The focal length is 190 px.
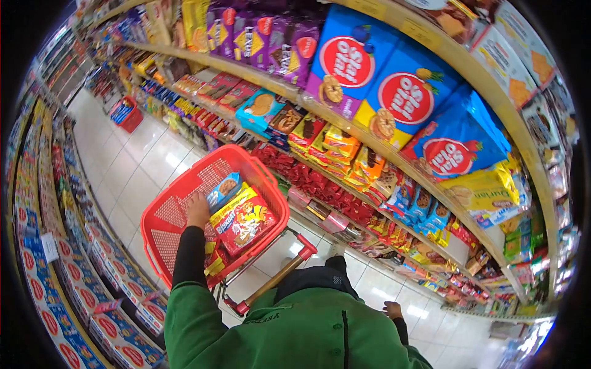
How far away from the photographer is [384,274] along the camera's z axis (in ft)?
3.59

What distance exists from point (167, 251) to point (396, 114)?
65.7 centimetres

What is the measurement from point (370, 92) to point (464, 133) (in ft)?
0.56

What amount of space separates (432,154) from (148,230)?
0.68 metres

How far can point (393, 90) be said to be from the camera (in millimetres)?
253

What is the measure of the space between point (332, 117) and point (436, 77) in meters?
0.23

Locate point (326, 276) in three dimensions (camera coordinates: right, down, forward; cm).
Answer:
(7.3, 21.3, 41.0)

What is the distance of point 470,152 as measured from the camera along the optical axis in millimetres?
191

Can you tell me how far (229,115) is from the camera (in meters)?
0.58

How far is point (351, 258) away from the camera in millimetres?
1117

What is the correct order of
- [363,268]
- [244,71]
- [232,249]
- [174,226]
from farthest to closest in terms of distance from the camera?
[363,268]
[174,226]
[232,249]
[244,71]

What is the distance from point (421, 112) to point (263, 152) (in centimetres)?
54.4

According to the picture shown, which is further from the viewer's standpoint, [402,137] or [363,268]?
[363,268]

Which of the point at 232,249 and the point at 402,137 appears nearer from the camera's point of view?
the point at 402,137

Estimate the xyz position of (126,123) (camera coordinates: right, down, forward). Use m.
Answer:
(-1.436, -0.543, 1.046)

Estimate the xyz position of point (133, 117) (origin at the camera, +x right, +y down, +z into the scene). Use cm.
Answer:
(-134.2, -57.3, 105.2)

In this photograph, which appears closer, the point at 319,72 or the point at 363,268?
the point at 319,72

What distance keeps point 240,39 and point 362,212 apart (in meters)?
0.69

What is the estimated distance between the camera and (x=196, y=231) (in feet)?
1.23

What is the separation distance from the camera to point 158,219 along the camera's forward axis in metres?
0.45

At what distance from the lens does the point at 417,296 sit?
109.9cm

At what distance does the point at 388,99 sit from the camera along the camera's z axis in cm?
27.0

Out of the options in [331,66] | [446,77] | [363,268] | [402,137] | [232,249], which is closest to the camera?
[446,77]
